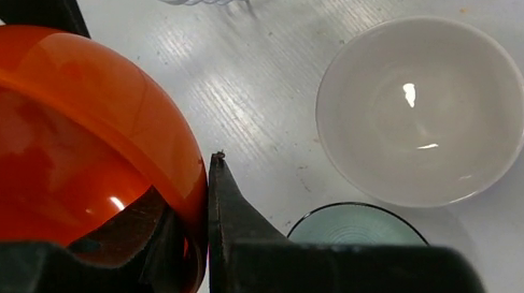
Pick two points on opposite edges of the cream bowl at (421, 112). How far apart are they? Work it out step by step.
True size ≈ 11.6 cm
Opposite edges: (422, 17), (422, 207)
Size in the image = 207 - 17 = 190 px
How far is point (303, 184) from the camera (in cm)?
37.4
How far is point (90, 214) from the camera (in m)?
0.177
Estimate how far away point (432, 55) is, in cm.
29.3
